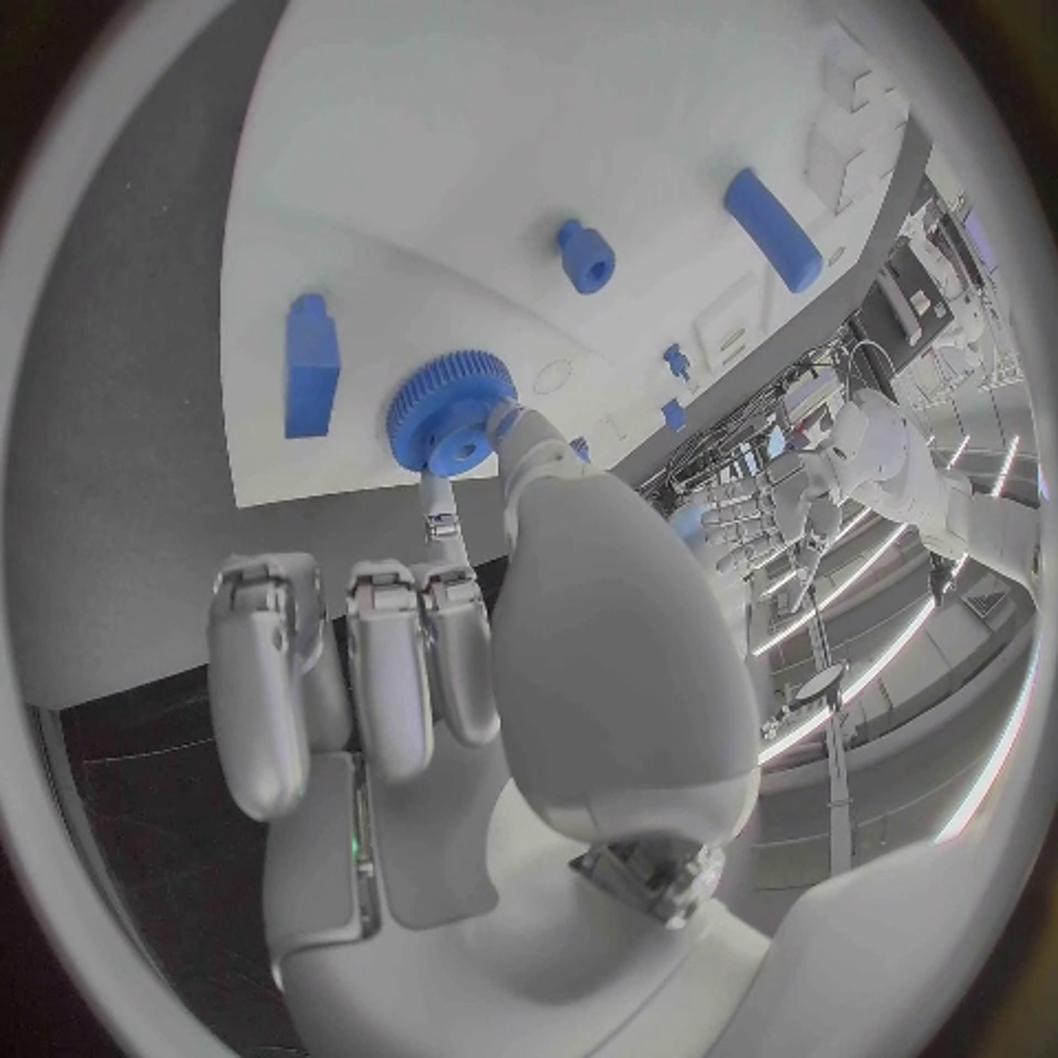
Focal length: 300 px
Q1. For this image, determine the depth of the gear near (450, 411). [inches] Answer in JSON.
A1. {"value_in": 4.4}

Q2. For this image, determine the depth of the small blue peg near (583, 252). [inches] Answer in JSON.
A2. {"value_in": 2.5}

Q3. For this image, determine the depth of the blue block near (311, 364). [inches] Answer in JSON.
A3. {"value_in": 2.0}

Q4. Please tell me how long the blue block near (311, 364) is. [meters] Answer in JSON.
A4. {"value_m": 0.032}

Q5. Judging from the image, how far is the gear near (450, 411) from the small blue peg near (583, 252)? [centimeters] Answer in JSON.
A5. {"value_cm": 6.9}

